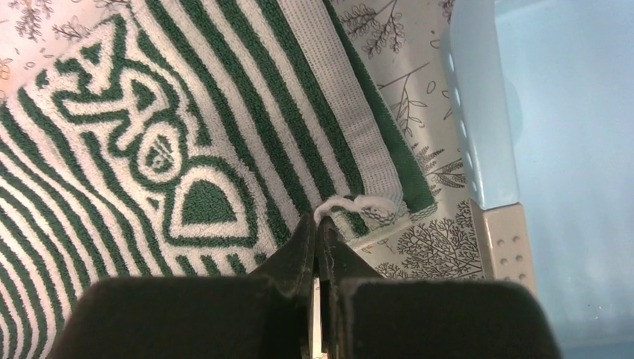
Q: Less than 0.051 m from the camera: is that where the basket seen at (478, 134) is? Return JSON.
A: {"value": false}
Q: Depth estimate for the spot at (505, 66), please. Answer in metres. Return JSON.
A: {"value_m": 0.154}
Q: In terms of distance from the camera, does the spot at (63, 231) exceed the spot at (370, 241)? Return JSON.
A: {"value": true}
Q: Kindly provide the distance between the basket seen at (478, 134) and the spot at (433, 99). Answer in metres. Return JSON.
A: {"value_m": 0.085}
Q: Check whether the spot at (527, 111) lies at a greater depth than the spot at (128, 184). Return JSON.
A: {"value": false}
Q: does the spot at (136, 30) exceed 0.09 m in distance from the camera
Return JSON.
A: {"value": true}
